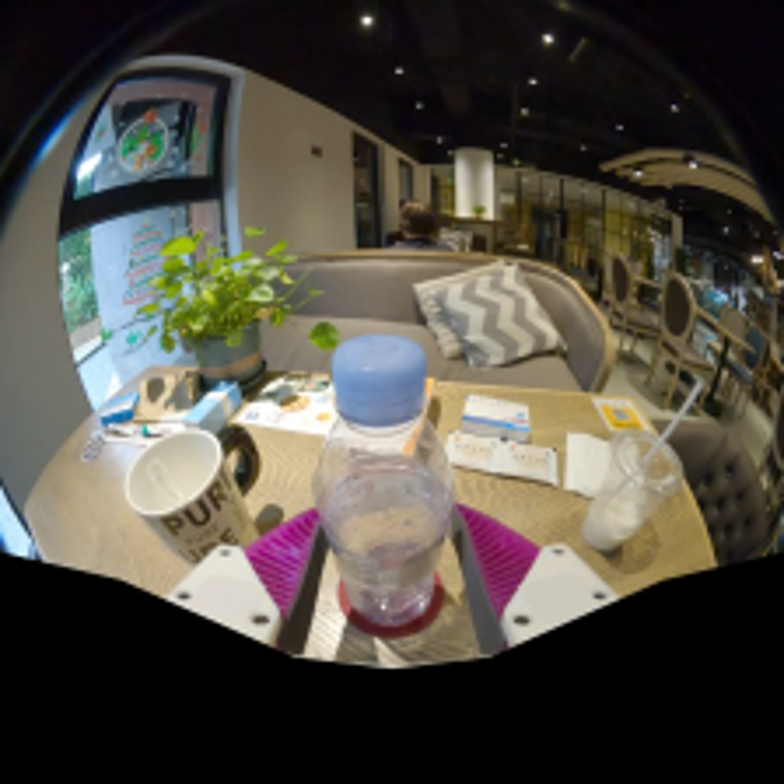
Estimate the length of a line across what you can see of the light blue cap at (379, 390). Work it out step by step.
Physical size ≈ 2.7 cm
Opposite edges: (379, 337), (379, 425)
Size in pixels = 425 − 337 = 88 px
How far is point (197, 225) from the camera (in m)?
1.303
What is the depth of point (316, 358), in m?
1.114
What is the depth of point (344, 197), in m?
2.783
